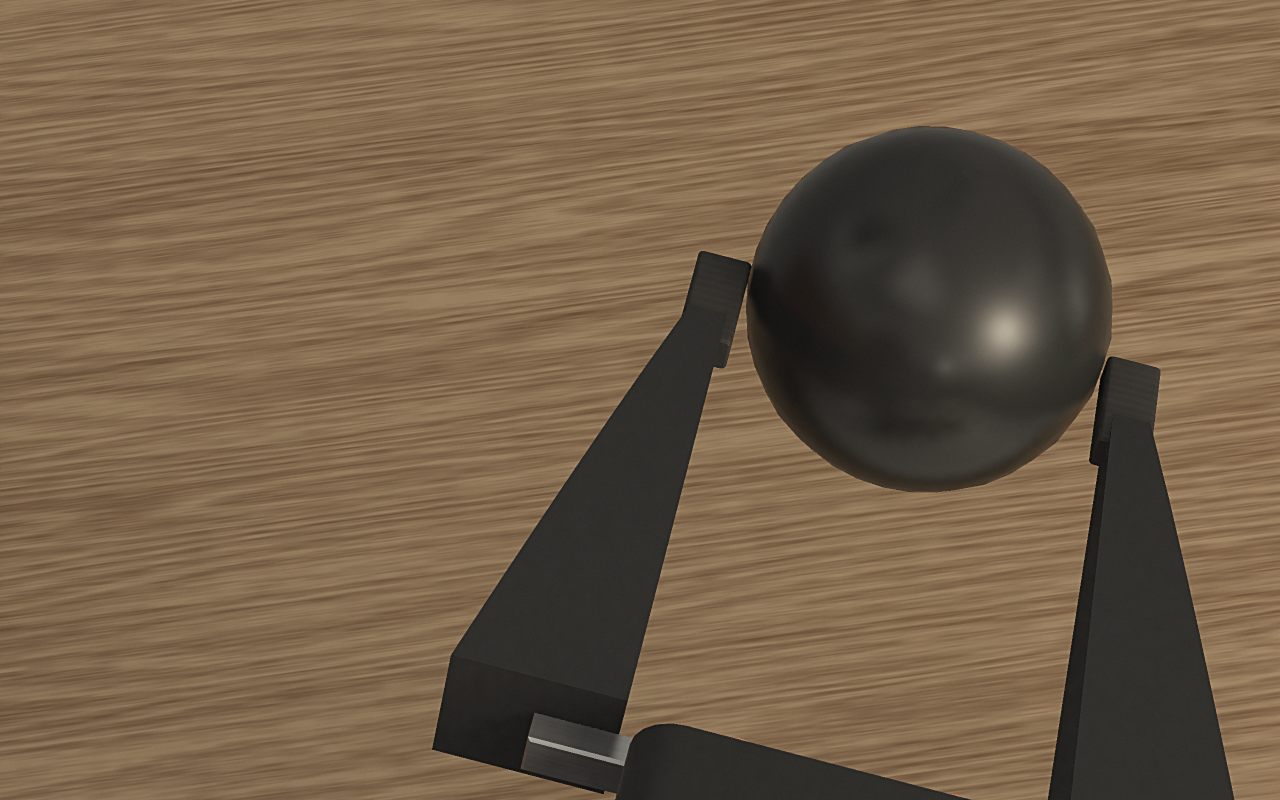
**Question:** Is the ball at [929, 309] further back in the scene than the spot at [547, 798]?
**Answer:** No

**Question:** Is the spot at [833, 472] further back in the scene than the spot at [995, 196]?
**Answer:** Yes

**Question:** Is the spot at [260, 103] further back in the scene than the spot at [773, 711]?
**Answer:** Yes

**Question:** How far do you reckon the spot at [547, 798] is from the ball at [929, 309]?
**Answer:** About 1.58m

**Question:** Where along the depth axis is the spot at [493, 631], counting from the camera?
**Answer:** About 0.55m

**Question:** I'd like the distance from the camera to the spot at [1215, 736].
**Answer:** About 0.56m

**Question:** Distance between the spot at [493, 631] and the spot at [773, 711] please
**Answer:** About 1.65m

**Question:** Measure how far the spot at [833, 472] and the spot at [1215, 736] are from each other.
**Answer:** About 1.76m

